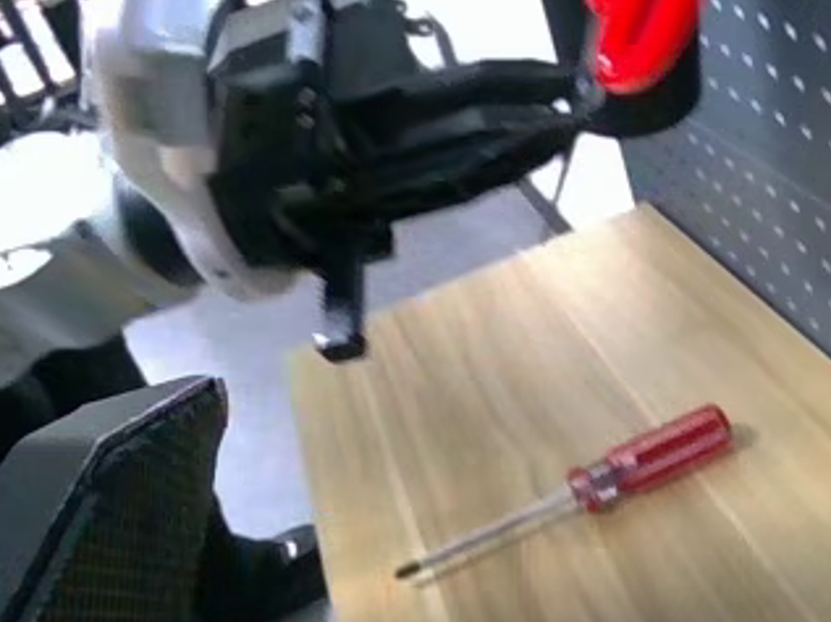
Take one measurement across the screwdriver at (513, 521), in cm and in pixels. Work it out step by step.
Actual span ~ 17.7 cm
Opposite edges: (397, 575), (728, 424)
Span in the image = sqrt((728 - 397)**2 + (575 - 424)**2) = 364 px
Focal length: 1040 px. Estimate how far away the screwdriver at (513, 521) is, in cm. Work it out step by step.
Distance from the camera = focal length * actual span / span in the image = 1040 * 17.7 / 364 = 50.6 cm
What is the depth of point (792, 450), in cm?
49.5
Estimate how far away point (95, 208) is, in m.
0.335
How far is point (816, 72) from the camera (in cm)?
44.0
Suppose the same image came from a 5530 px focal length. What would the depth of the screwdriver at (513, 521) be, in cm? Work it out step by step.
Distance from the camera = focal length * actual span / span in the image = 5530 * 17.7 / 364 = 268.9 cm
